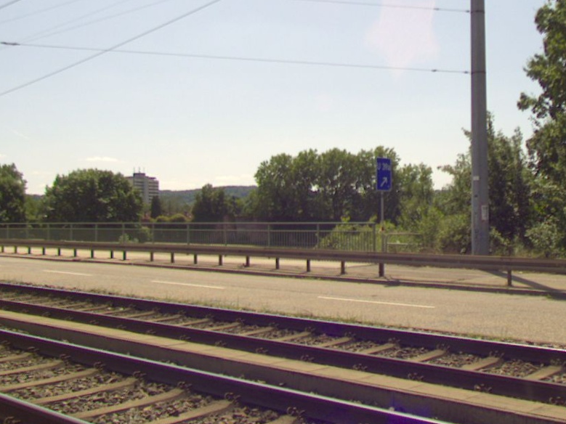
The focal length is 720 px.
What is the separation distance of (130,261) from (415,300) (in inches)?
637

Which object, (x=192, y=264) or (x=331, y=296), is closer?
(x=331, y=296)

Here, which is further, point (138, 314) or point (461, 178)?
point (461, 178)

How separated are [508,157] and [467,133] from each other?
2.30 m

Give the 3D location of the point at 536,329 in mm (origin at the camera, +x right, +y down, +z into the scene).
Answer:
(3798, 1698, 10630)

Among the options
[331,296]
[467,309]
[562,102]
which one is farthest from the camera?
[562,102]

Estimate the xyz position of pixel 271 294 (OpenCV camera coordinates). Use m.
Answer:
(-0.23, 1.85, 16.81)

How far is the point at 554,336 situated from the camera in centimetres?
997

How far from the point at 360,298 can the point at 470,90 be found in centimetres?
924

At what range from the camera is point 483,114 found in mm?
21830

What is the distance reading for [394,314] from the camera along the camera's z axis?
499 inches

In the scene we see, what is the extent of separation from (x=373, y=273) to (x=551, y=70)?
12064mm

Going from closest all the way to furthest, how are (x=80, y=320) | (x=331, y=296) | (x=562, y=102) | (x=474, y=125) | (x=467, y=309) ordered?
(x=80, y=320) < (x=467, y=309) < (x=331, y=296) < (x=474, y=125) < (x=562, y=102)

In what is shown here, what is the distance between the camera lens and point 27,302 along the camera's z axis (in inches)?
547

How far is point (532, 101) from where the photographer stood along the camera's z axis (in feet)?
86.4

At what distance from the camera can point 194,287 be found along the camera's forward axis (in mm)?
18549

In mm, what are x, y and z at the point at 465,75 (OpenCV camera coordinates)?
(5640, -4090, 21961)

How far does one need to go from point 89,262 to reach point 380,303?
55.9 ft

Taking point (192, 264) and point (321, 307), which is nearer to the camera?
point (321, 307)

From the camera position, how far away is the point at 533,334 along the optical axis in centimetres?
1000

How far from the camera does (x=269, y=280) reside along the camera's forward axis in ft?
69.3

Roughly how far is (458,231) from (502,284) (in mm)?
4917

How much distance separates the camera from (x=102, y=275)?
23198mm
